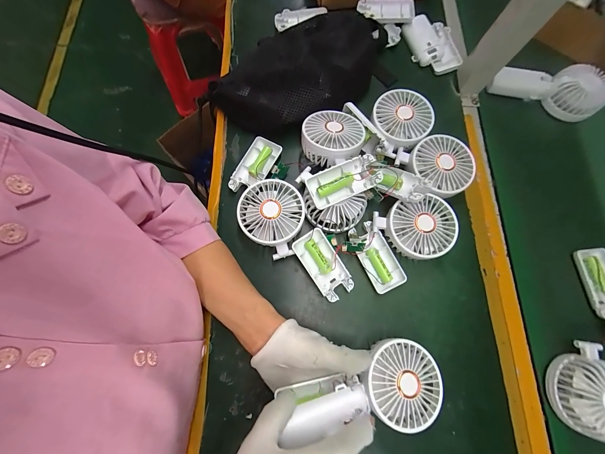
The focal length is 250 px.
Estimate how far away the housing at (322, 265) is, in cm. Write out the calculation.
Endpoints: (298, 238), (339, 299)
True size ≈ 9.7 cm
Size in the image = √((339 − 298)² + (299 − 238)²) = 73 px
Distance = focal length × true size ÷ size in the image = 250 × 9.7 ÷ 73 = 33.2 cm
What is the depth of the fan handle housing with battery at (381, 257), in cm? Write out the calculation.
Endpoints: (364, 222), (398, 286)
True size ≈ 10.0 cm
Size in the image = √((398 − 364)² + (286 − 222)²) = 72 px
Distance = focal length × true size ÷ size in the image = 250 × 10.0 ÷ 72 = 34.7 cm
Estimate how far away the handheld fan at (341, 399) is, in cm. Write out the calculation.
Endpoints: (274, 396), (440, 375)
True size ≈ 18.2 cm
Size in the image = √((440 − 274)² + (396 − 375)²) = 167 px
Distance = focal length × true size ÷ size in the image = 250 × 18.2 ÷ 167 = 27.2 cm
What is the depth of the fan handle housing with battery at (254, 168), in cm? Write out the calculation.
Endpoints: (268, 140), (235, 192)
True size ≈ 9.4 cm
Size in the image = √((268 − 235)² + (192 − 140)²) = 62 px
Distance = focal length × true size ÷ size in the image = 250 × 9.4 ÷ 62 = 37.9 cm
